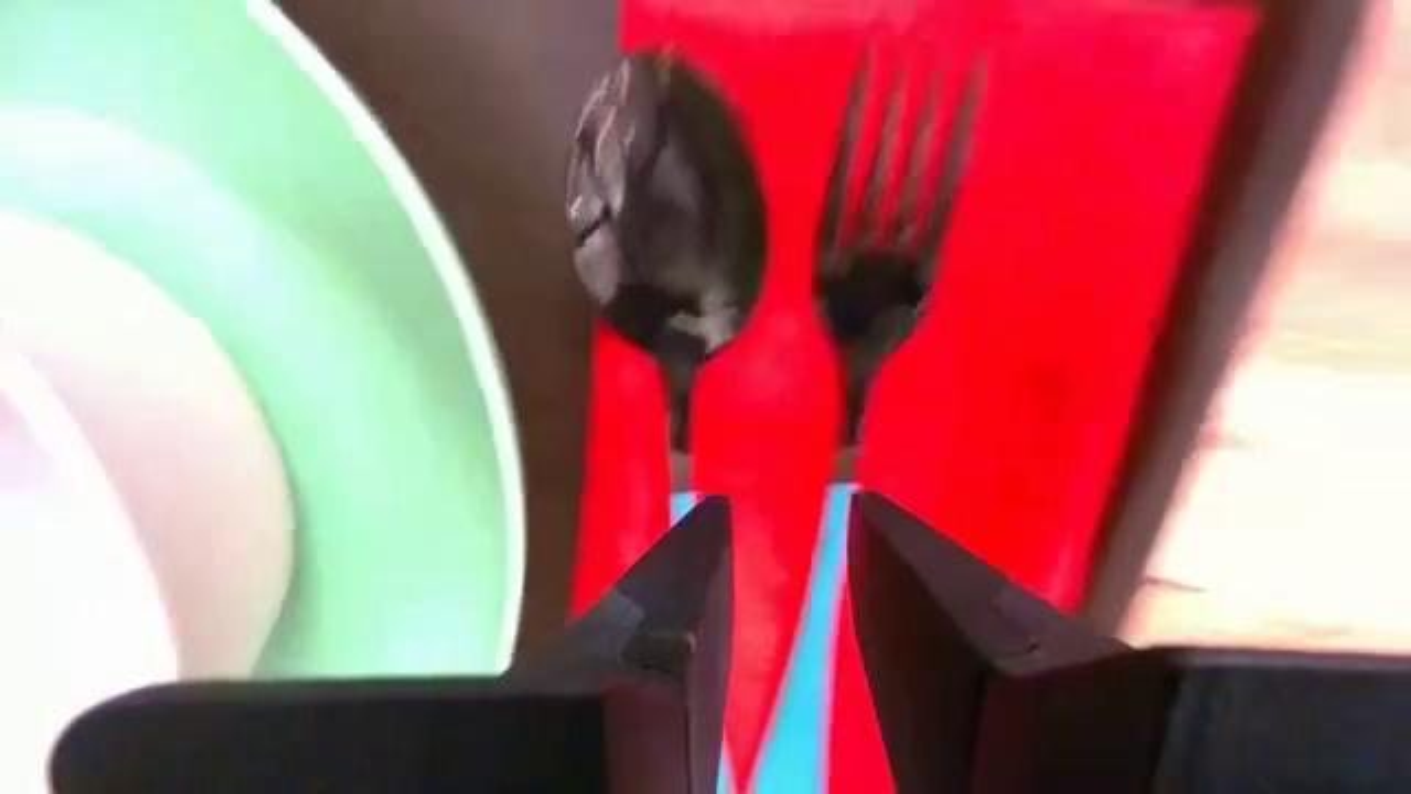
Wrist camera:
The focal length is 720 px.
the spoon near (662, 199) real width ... 4.0 centimetres.
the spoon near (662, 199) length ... 8.8 centimetres.
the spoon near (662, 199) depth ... 13.8 centimetres.
